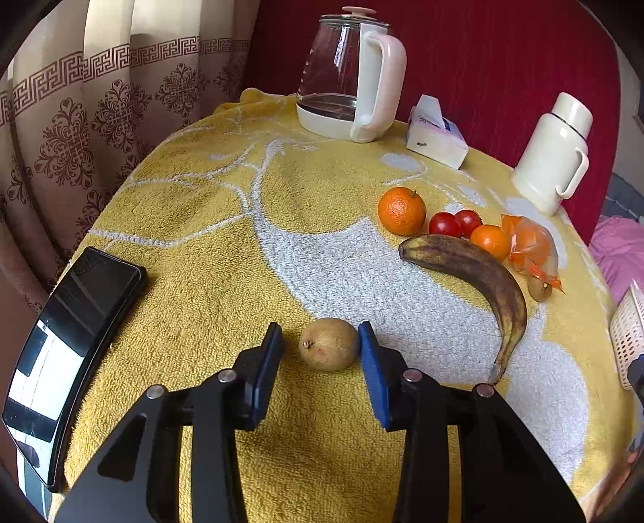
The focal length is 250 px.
**Question:** Would you mind estimating how wide the small brown fruit seen at <329, 344> is?
A. 10 mm B. 17 mm C. 28 mm D. 48 mm
**Answer:** C. 28 mm

**Question:** What distance separates the small brown fruit seen at <329, 344> from the camera?
A. 49 mm B. 162 mm C. 109 mm D. 73 mm
**Answer:** C. 109 mm

**Question:** how far is it the small brown fruit seen at <329, 344> to the orange plastic bag seen at <526, 240>
A. 104 mm B. 206 mm C. 52 mm
**Answer:** B. 206 mm

**Question:** What depth would a depth sensor at the camera report for the orange plastic bag?
A. 170 mm B. 112 mm
**Answer:** A. 170 mm

